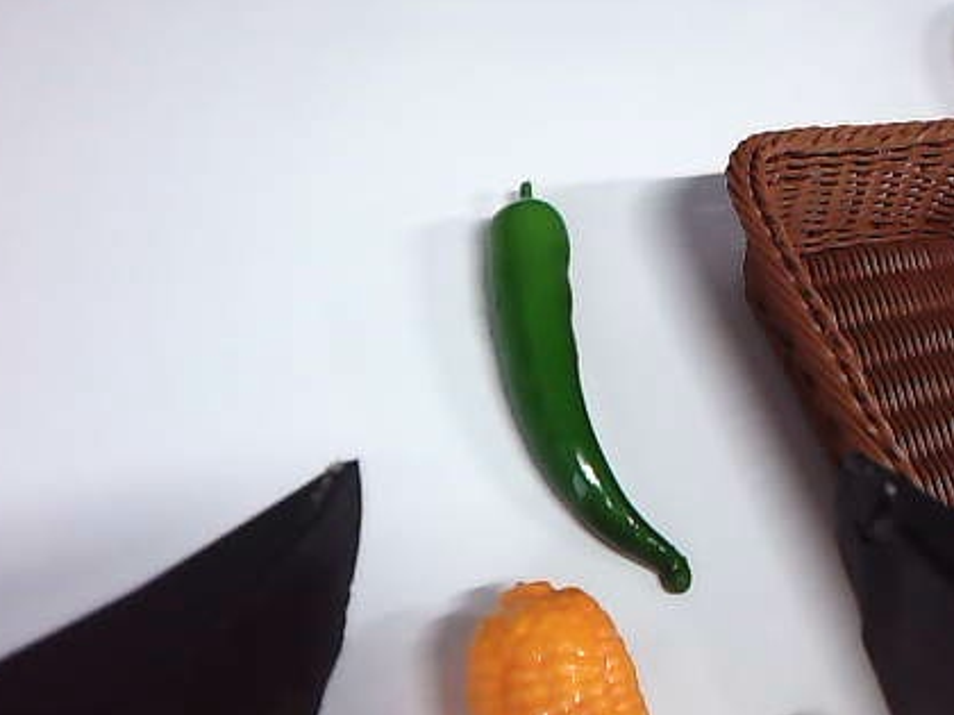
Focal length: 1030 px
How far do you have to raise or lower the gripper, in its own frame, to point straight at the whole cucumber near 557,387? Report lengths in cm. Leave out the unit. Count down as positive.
9.6
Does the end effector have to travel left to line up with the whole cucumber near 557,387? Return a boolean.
True
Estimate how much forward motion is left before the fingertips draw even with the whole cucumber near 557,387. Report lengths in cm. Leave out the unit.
22.7
